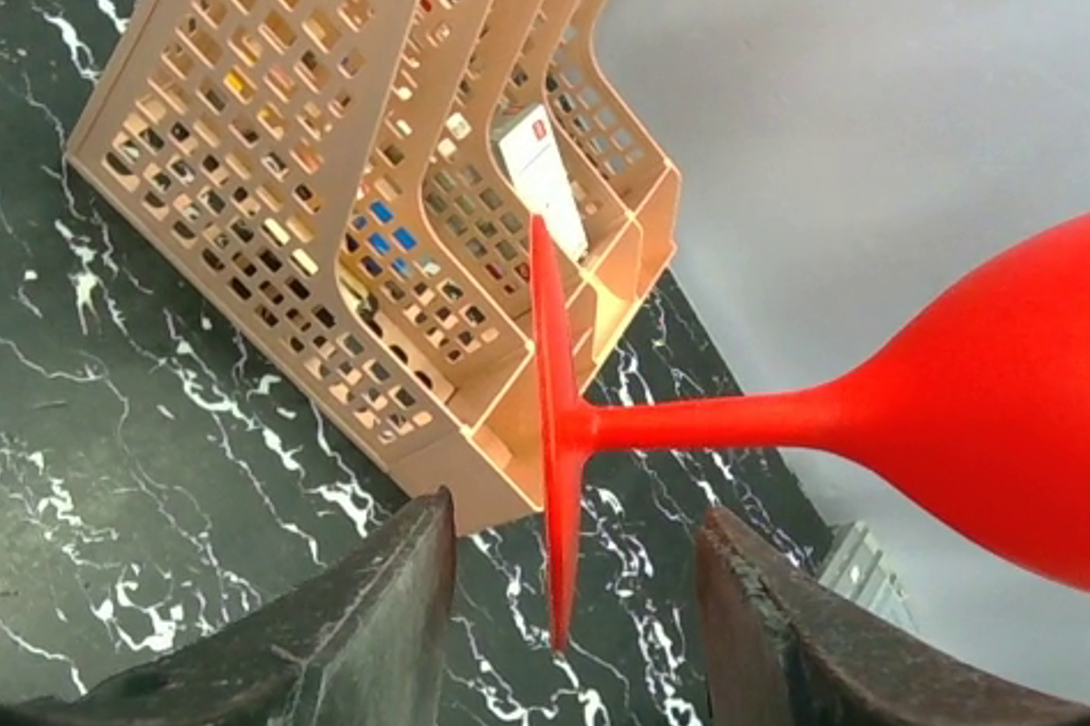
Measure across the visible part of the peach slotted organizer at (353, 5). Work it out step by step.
Actual size ≈ 24.0 cm
Opposite edges: (89, 106), (507, 179)
Apparent size = sqrt((507 - 89)^2 + (179 - 106)^2) = 424 px
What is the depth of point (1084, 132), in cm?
65.0
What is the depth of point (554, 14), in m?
0.581
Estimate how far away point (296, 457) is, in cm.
53.0
